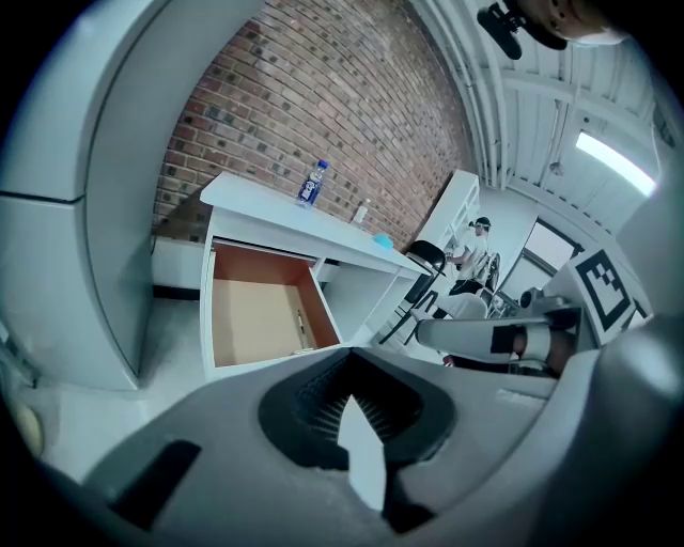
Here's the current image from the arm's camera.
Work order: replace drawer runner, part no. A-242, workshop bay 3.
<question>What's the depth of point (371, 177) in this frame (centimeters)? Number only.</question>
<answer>104.9</answer>
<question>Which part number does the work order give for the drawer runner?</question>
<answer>The part number for the drawer runner is A-242.</answer>
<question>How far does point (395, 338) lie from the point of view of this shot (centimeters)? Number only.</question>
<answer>150.8</answer>
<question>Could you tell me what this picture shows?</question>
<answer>A fisheye view from a robot's gripper shows a white desk with an open drawer against a brick wall, with a person in the background.</answer>
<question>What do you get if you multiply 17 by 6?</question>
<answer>Multiplying 17 by 6 gives 102.</answer>
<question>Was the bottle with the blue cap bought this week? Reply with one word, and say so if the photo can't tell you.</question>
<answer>Unknown</answer>
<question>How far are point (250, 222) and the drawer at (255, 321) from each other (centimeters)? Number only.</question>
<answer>24.6</answer>
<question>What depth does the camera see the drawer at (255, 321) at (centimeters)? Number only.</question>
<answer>38.0</answer>
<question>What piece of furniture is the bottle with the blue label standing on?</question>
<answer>On the white desk</answer>
